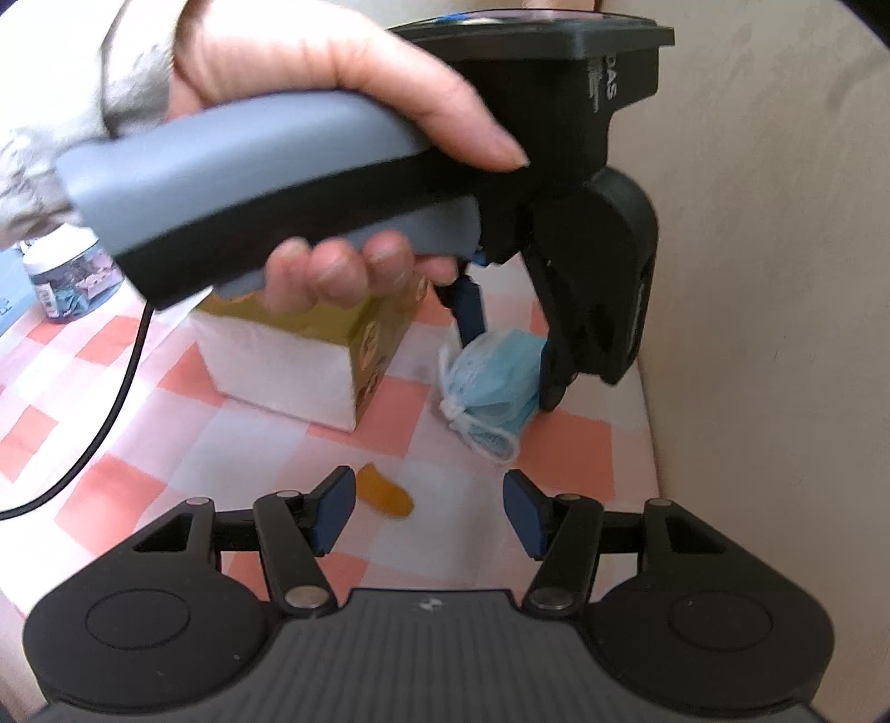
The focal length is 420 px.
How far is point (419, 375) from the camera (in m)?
0.252
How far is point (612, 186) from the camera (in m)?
0.105
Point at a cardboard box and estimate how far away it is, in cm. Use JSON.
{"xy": [316, 365], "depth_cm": 18.6}
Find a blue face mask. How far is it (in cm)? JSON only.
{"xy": [486, 385], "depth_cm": 21.4}
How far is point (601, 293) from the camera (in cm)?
13.1
